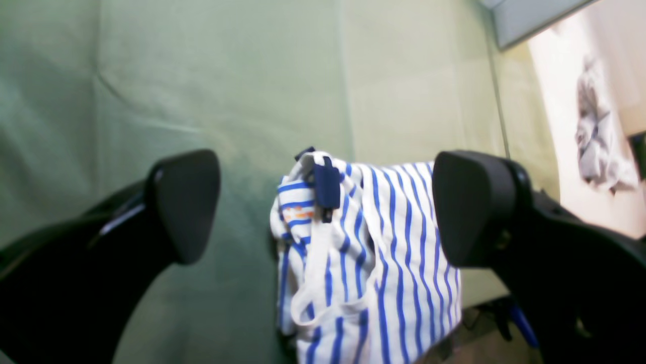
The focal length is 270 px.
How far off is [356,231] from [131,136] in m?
0.193

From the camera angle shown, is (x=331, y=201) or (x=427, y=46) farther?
(x=427, y=46)

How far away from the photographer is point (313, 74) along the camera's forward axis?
306mm

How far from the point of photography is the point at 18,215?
170 millimetres

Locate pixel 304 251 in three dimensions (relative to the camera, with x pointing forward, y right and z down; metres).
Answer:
(0.212, -0.019, 0.051)

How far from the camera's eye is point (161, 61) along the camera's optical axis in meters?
0.230

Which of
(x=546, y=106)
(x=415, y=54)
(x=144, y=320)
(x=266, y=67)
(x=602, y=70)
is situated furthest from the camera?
(x=602, y=70)

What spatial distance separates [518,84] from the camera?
21.53 inches

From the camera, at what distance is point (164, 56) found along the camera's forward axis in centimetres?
23.2

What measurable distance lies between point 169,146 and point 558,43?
0.945 meters

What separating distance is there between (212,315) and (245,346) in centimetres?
3.7

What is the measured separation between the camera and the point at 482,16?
52.8 cm

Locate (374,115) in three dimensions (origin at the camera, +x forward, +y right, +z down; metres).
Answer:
(0.343, 0.057, -0.087)

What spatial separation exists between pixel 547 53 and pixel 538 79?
4.84 inches

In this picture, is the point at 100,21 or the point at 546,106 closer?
the point at 100,21

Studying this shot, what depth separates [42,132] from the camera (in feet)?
0.603

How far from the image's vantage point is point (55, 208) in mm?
179

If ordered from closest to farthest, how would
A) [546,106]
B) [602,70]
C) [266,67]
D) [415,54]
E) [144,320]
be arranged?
[144,320] < [266,67] < [415,54] < [546,106] < [602,70]

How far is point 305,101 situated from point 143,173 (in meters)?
0.166

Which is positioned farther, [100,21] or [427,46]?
[427,46]

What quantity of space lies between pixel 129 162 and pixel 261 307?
0.154 meters

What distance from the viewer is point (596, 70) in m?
0.823

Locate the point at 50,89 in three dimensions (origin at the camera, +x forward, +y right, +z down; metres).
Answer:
(0.191, -0.197, -0.068)
